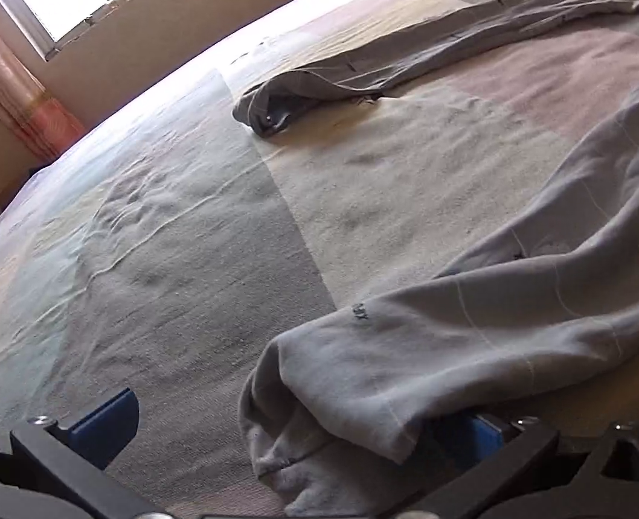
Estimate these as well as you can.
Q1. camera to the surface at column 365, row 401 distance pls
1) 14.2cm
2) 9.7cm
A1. 1)

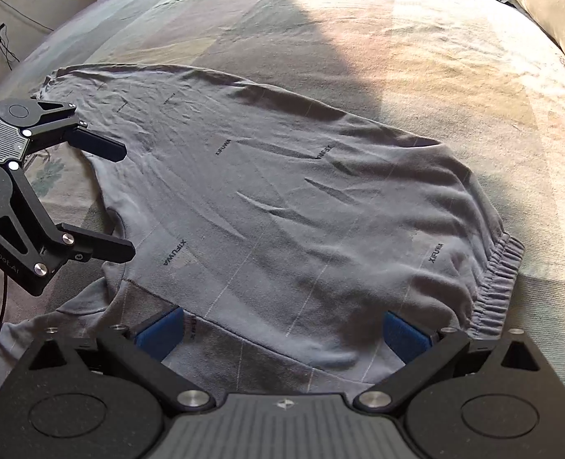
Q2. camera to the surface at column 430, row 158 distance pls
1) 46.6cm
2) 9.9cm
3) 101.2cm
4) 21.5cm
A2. 4)

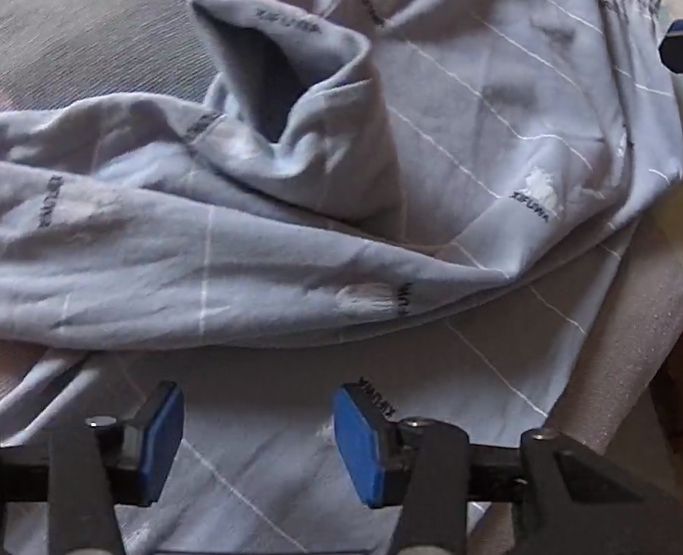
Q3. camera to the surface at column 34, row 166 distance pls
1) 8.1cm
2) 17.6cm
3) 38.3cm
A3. 2)

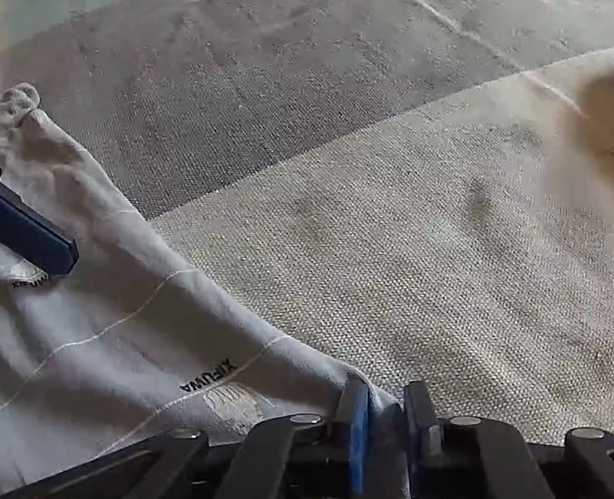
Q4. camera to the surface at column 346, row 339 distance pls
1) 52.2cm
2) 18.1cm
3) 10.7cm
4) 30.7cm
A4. 2)

